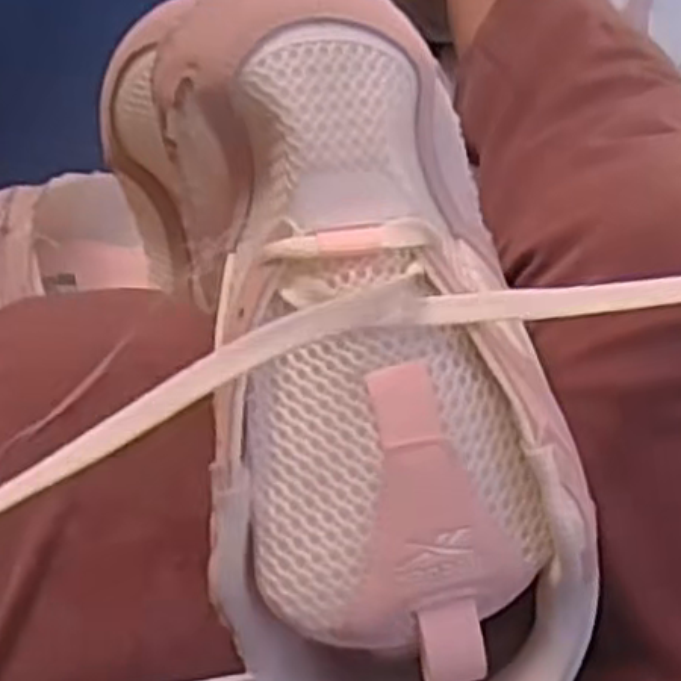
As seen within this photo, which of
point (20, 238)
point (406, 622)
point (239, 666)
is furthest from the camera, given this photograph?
point (20, 238)

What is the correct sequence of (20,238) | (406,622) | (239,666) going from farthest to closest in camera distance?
1. (20,238)
2. (239,666)
3. (406,622)

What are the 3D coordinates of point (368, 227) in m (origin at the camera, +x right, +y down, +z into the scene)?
(0.007, -0.029, 0.266)

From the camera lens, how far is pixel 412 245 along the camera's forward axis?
0.265 metres

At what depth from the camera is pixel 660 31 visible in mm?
542

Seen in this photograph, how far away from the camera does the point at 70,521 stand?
11.25 inches

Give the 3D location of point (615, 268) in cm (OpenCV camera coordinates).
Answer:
(7.7, -2.0, 28.4)

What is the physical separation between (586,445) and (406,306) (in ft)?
0.236

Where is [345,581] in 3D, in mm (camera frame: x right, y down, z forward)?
(1, 59, 251)

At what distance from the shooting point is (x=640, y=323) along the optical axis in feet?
0.924

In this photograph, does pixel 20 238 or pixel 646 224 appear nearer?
pixel 646 224

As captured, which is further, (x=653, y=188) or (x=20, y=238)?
(x=20, y=238)

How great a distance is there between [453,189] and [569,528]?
0.112 meters

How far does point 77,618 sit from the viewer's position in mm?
283

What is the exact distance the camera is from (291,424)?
0.264 meters

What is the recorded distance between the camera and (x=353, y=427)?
10.15 inches

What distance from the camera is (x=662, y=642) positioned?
0.274 m

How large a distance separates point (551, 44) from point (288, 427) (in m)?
0.219

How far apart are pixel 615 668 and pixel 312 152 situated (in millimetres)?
168

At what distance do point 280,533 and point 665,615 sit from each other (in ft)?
0.351

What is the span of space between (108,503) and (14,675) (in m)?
0.052

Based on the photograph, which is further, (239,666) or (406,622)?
(239,666)

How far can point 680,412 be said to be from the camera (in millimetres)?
275
